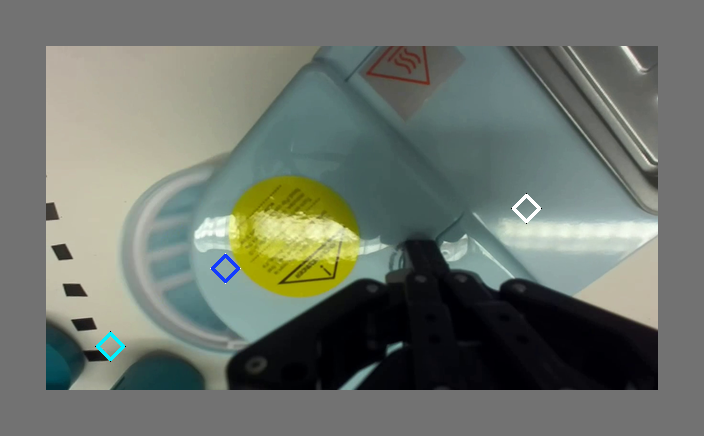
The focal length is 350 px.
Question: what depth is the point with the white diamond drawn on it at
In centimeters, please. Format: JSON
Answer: {"answer_cm": 17.0}

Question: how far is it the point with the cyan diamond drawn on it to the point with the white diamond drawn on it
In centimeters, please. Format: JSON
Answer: {"answer_cm": 52.2}

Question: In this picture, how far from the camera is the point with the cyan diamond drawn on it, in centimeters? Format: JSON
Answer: {"answer_cm": 45.8}

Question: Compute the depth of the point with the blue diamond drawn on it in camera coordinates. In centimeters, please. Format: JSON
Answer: {"answer_cm": 18.1}

